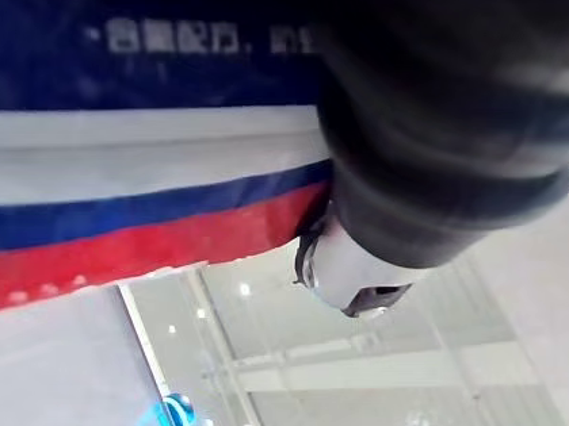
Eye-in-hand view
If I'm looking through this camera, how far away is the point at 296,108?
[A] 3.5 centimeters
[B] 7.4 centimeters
B
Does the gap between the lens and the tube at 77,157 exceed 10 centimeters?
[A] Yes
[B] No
B
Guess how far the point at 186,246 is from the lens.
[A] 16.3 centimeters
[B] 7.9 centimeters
B
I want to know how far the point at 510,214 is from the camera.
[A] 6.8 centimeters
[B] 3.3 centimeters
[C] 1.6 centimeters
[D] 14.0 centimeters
A
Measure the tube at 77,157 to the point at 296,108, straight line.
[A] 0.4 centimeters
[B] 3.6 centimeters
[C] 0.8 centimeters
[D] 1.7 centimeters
B
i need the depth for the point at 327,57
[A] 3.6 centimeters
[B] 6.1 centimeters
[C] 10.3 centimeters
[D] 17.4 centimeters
B
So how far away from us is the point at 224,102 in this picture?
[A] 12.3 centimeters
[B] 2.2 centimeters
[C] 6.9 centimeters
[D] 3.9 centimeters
C
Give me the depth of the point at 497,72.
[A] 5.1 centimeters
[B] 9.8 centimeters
A
